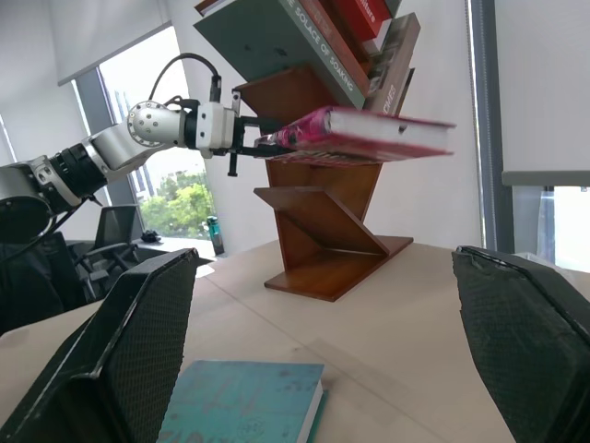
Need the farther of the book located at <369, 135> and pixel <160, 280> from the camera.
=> The book located at <369, 135> is farther.
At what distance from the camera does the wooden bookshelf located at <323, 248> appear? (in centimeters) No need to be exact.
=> Somewhere near 78 centimeters.
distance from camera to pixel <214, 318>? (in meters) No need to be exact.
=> Depth: 0.59 meters.
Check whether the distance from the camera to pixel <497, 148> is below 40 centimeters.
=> no
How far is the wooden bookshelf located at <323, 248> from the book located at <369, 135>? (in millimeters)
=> Around 496 millimeters, point to point.
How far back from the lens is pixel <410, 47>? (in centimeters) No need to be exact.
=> 63 centimeters or so.
